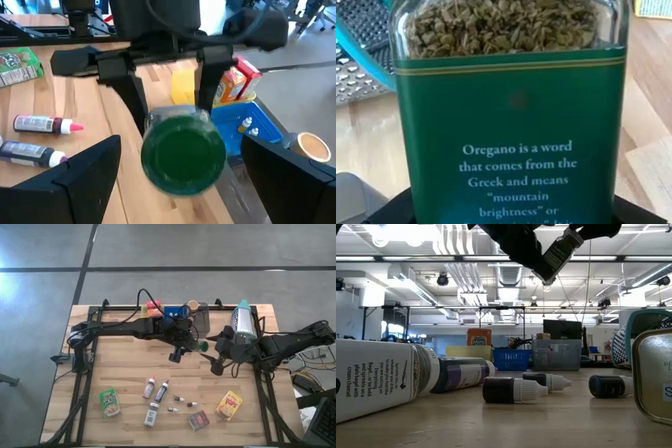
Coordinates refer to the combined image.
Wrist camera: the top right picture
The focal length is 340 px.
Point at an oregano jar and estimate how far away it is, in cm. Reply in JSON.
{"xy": [510, 122], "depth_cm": 6.4}
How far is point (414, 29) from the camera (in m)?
0.062
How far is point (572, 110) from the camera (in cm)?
6.3
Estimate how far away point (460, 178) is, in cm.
6.8
